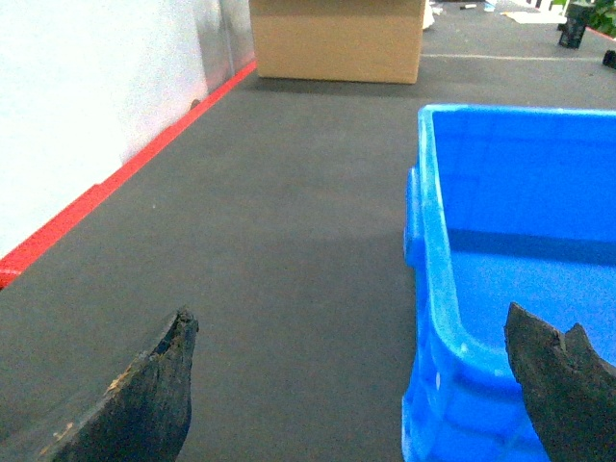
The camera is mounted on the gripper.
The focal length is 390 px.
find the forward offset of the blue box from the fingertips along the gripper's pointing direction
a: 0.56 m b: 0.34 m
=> b: 0.34 m
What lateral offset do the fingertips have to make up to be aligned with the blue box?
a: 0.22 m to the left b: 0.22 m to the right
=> b: 0.22 m to the right
